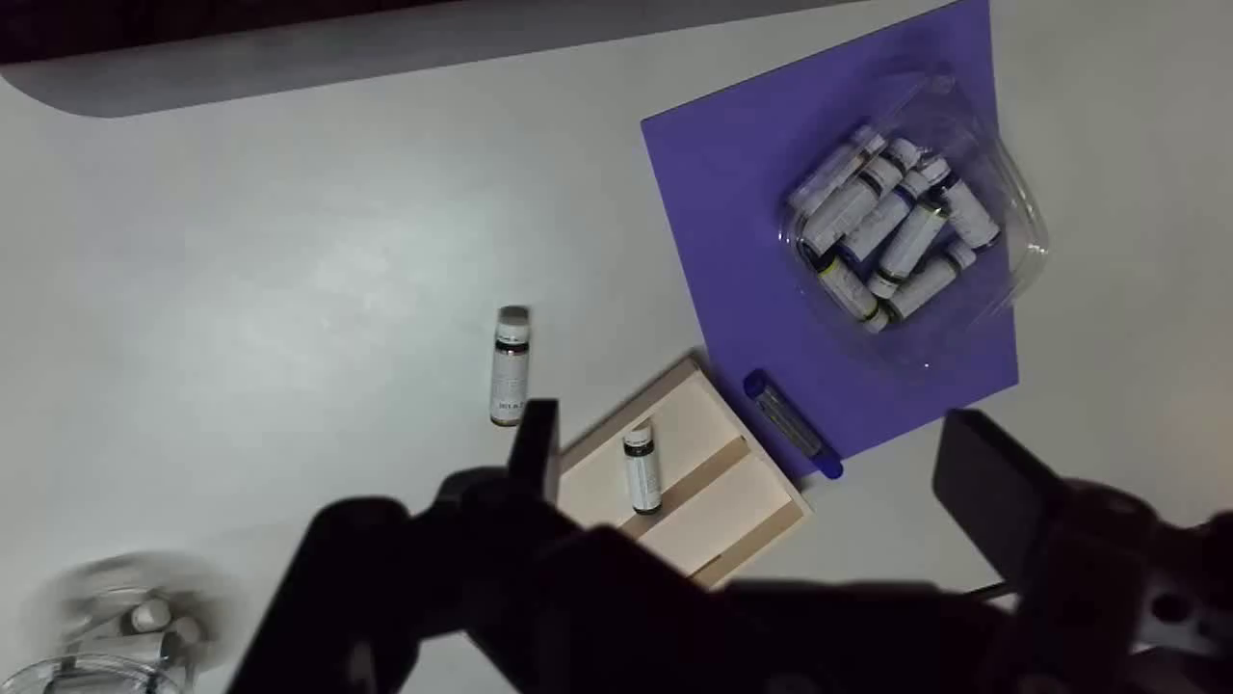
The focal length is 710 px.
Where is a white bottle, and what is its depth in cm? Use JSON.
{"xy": [845, 208], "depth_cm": 49.1}
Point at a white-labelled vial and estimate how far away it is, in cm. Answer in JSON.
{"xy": [511, 353], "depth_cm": 50.0}
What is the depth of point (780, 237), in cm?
52.3
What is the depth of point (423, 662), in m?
0.605
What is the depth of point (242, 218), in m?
0.443
